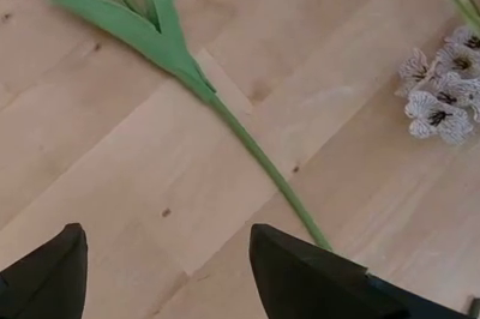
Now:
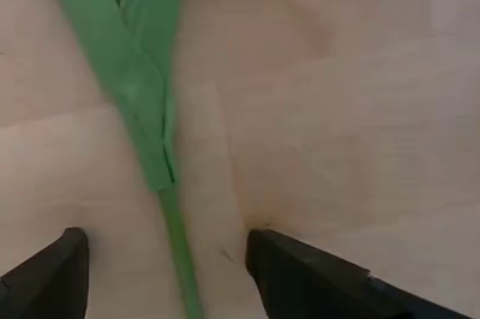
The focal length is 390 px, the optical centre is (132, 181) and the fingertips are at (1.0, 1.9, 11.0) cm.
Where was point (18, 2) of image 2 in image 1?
[111, 58]
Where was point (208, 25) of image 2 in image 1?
[189, 28]
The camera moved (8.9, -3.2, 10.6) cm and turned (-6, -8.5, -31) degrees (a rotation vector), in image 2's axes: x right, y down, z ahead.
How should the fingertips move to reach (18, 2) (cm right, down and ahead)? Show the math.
Match in image 1: (111, 58)
Lens distortion: small
Without the rotation = (111, 58) rotated by (6, 8.5, 31) degrees = (248, 34)
Parallax in x = 248 - 18 = 230 px
Pixels from centre = 248 - 132 = 116 px
Depth = (focal length * move right - pixels from centre * move ahead) / parallax = (390 * 8.9 - 116 * 10.6) / 230 = (3471 - 1229.6) / 230 = 2241.4 / 230 = 9.7 cm
Right of the camera = (x - centre x) * depth / focal length = (18 - 132) * 9.7 / 390 = -2.8 cm
Down from the camera = (y - centre y) * depth / focal length = (2 - 181) * 9.7 / 390 = -4.5 cm
From the fingertips = (right, down, depth) - fingertips = (-2.8, -4.5, 9.7) - (1.0, 1.9, 11.0) = (-3.8, -6.4, -1.3) cm
Would the fingertips close on that exact spot? no
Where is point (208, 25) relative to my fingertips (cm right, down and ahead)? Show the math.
Match in image 1: (189, 28)
Lens distortion: small
Without the rotation = (189, 28) rotated by (6, 8.5, 31) degrees = (341, 45)
Parallax in x = 341 - 208 = 133 px
Pixels from centre = 341 - 132 = 209 px
Depth = (focal length * move right - pixels from centre * move ahead) / parallax = (390 * 8.9 - 209 * 10.6) / 133 = (3471 - 2215.4) / 133 = 1255.6 / 133 = 9.4 cm
Right of the camera = (x - centre x) * depth / focal length = (208 - 132) * 9.4 / 390 = 1.8 cm
Down from the camera = (y - centre y) * depth / focal length = (25 - 181) * 9.4 / 390 = -3.8 cm
From the fingertips = (right, down, depth) - fingertips = (1.8, -3.8, 9.4) - (1.0, 1.9, 11.0) = (0.8, -5.7, -1.6) cm
Would the fingertips close on that exact spot? no
